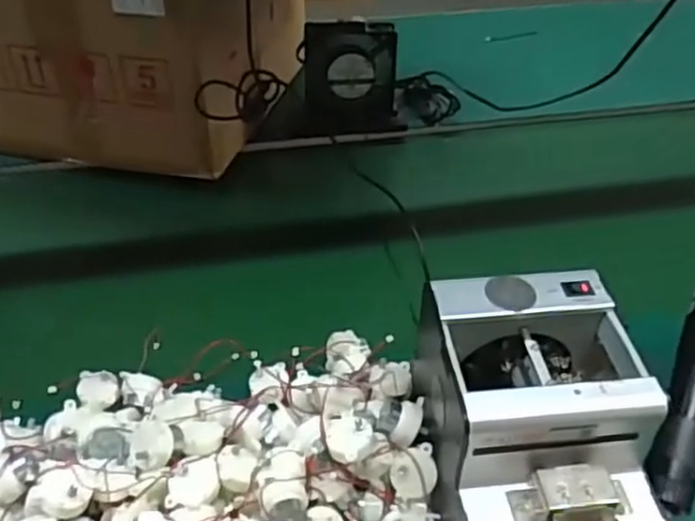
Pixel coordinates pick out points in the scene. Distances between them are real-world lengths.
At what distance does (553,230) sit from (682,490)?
0.43 meters

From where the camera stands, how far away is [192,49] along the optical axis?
0.76 m

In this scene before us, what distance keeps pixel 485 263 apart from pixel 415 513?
500 mm

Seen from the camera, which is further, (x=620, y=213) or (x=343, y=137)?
(x=343, y=137)

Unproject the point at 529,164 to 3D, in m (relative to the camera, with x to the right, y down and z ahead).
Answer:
(0.245, -0.130, 0.950)

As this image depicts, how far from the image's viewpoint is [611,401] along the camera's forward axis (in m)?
0.43

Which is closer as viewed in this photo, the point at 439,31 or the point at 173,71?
the point at 173,71

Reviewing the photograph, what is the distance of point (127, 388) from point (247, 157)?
41.1 centimetres

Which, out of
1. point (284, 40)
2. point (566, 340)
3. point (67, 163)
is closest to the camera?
point (566, 340)

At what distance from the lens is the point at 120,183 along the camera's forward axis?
0.93m

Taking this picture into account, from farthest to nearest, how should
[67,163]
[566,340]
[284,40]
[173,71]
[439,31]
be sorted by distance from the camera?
[439,31] > [284,40] > [67,163] > [173,71] > [566,340]

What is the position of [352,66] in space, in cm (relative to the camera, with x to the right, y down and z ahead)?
(0.6, -24.8, 89.3)

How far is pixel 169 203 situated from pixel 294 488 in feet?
1.83

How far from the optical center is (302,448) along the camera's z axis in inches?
19.38

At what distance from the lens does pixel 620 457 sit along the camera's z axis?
45.9 cm

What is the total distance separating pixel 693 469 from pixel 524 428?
16.4 cm

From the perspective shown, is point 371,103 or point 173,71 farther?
point 371,103

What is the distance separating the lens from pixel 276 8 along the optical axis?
941 mm

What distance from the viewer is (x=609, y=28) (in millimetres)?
1138

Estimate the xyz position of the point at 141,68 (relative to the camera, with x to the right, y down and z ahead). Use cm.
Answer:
(-23.0, -21.4, 78.1)

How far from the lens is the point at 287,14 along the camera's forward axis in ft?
3.22

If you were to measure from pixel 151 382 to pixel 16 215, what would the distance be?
0.47 meters

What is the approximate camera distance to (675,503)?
0.49 m
